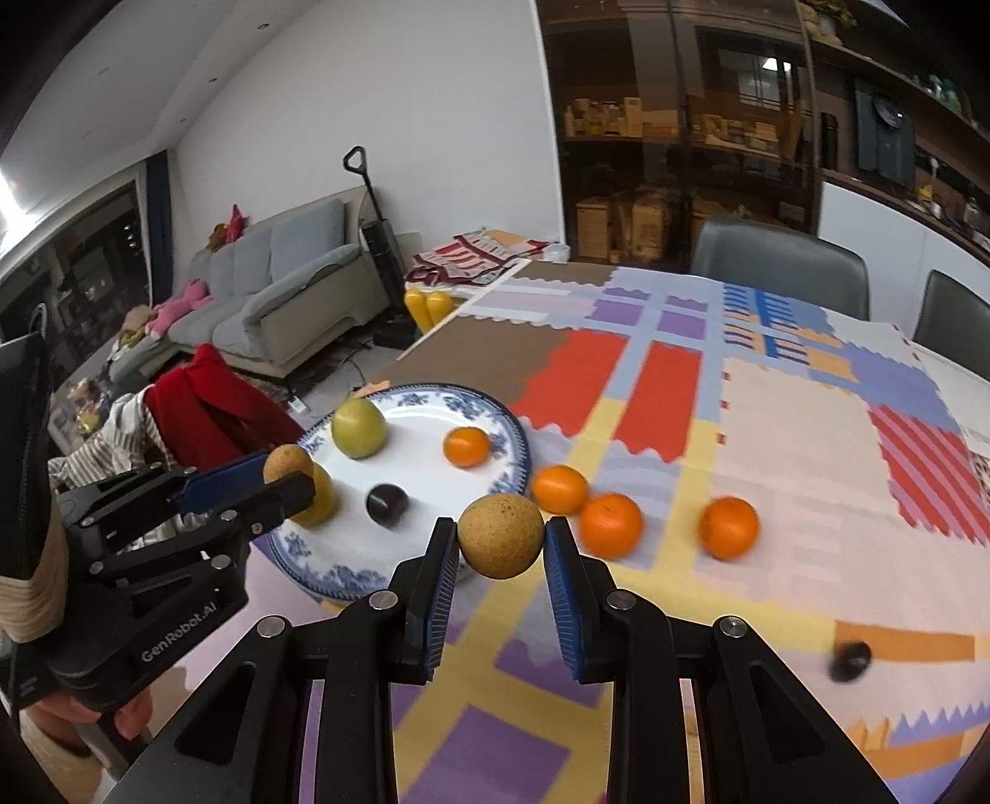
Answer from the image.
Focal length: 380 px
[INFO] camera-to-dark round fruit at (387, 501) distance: 24.3cm.
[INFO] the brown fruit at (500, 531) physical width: 2.6cm.
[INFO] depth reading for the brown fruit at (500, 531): 10.7cm.
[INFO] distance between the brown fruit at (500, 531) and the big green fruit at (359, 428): 21.5cm.
